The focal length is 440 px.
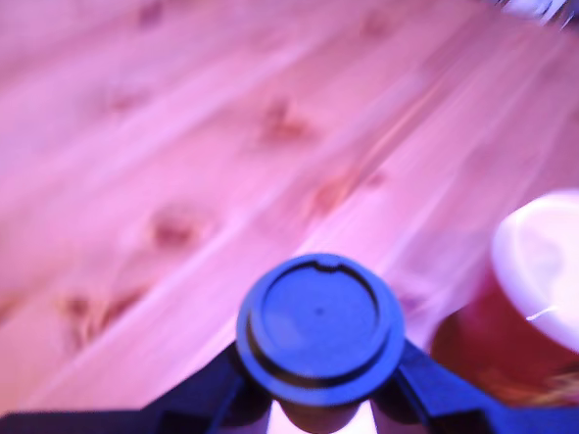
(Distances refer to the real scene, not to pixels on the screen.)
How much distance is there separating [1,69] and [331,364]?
43.2 centimetres

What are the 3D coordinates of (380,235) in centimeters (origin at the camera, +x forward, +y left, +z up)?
(29.5, -6.1, -1.3)

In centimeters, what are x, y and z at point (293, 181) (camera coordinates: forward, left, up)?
(32.3, -0.3, 2.6)

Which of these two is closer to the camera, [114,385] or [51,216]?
[114,385]

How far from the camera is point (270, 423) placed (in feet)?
0.712

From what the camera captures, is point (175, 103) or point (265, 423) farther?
point (175, 103)

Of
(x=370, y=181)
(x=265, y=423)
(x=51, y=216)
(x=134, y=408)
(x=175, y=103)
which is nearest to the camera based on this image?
(x=265, y=423)

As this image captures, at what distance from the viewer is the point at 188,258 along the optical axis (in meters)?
0.277

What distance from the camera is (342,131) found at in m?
0.362

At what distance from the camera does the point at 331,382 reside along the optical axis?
3.23 inches

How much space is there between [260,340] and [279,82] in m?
0.346

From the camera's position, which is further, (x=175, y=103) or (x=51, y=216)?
(x=175, y=103)

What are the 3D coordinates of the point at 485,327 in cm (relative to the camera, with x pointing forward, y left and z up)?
(20.6, -9.2, -5.2)

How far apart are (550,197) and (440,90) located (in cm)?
22.4

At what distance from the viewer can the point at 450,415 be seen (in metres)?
0.065

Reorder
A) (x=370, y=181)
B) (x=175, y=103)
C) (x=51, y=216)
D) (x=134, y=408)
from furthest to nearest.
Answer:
(x=175, y=103), (x=370, y=181), (x=51, y=216), (x=134, y=408)

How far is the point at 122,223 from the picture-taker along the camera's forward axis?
292 millimetres

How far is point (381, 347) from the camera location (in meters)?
0.085

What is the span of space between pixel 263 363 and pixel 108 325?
189 mm

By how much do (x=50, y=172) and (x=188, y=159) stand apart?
9.5 cm

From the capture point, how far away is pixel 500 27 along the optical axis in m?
0.488

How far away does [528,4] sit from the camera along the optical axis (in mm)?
1275

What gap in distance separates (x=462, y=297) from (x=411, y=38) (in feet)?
1.006
